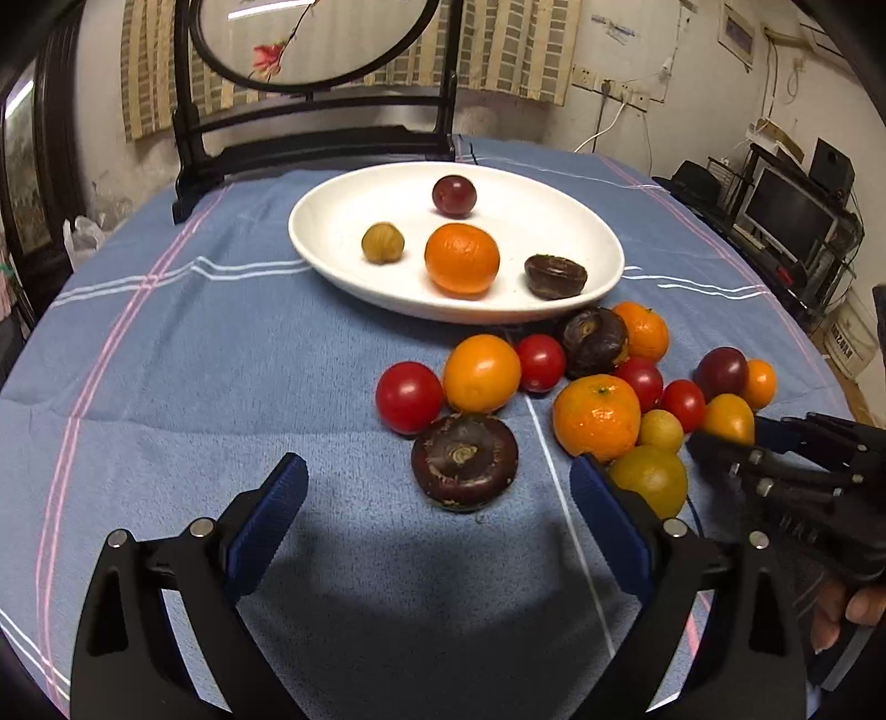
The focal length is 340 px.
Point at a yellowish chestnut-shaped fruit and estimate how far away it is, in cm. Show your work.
Position in the image: (382, 242)
Opposite edges: (360, 243), (404, 243)
Span in the image = 404 − 360 = 44 px
True span ≈ 3.0 cm
Depth = focal length × true span / span in the image = 340 × 3.0 / 44 = 23.2 cm
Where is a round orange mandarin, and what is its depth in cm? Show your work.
Position in the image: (461, 258)
Opposite edges: (424, 252), (498, 270)
Span in the image = √((498 − 424)² + (270 − 252)²) = 76 px
True span ≈ 4.4 cm
Depth = focal length × true span / span in the image = 340 × 4.4 / 76 = 19.7 cm
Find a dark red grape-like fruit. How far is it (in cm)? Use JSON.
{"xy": [454, 195], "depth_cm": 26.5}
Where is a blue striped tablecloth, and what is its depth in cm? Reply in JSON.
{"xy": [222, 388], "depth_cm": 15.3}
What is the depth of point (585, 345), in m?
0.164
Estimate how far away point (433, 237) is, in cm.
18.7
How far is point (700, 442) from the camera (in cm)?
14.5
